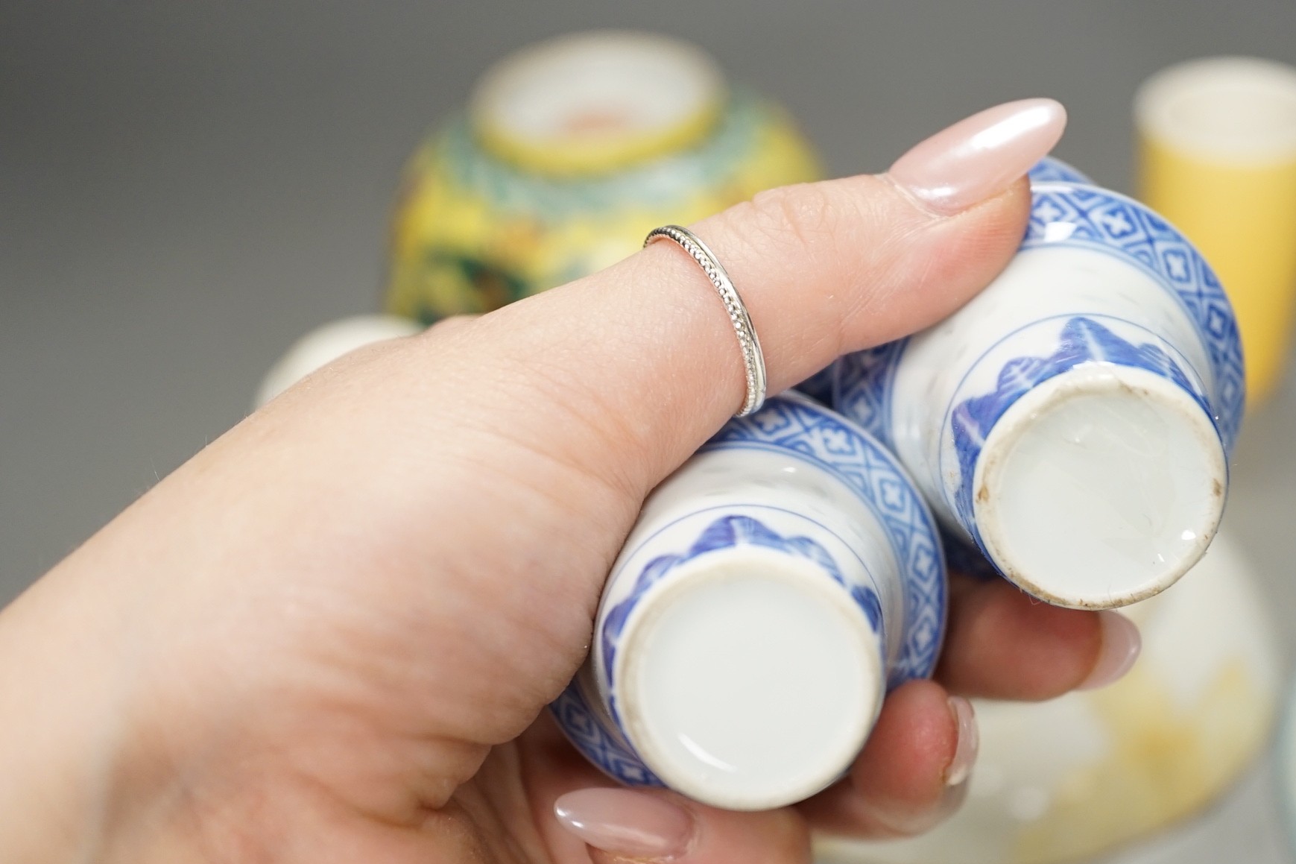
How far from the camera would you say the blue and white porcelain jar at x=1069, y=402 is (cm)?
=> 23.7cm
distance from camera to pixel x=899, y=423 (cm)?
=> 26.9cm
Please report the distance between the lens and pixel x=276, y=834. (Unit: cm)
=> 26.8cm
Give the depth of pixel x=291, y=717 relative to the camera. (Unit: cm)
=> 26.1cm
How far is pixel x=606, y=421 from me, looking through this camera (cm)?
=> 26.0cm
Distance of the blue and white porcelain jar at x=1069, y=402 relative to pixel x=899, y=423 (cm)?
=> 3.5cm
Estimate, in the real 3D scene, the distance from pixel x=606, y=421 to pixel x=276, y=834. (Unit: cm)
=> 5.7cm
